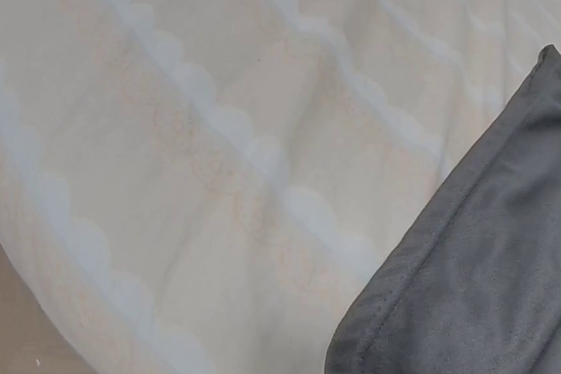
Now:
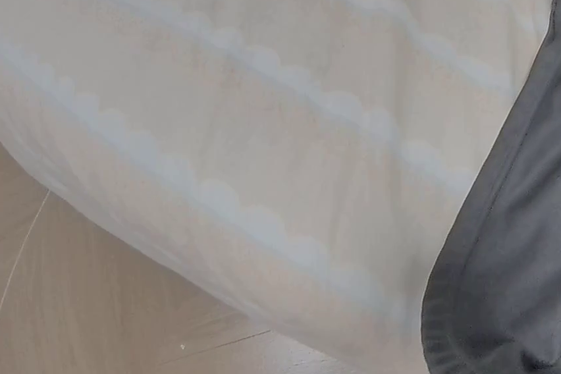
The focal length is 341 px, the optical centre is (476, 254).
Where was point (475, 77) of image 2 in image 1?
[400, 133]
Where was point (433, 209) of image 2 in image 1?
[305, 278]
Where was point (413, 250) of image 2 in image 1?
[266, 328]
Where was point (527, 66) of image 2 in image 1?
[463, 136]
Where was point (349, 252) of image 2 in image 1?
[182, 311]
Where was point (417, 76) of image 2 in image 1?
[331, 115]
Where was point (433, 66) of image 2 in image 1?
[354, 109]
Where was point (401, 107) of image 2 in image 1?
[300, 144]
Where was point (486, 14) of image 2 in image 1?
[433, 71]
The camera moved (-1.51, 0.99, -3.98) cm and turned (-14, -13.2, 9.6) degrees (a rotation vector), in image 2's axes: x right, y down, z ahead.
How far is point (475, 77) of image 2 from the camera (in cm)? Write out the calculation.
Match in image 1: (400, 133)
Lens distortion: too large to triangulate
Estimated depth: about 20.4 cm
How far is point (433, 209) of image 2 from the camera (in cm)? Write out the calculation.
Match in image 1: (305, 278)
Lens distortion: too large to triangulate
Estimated depth: about 18.1 cm
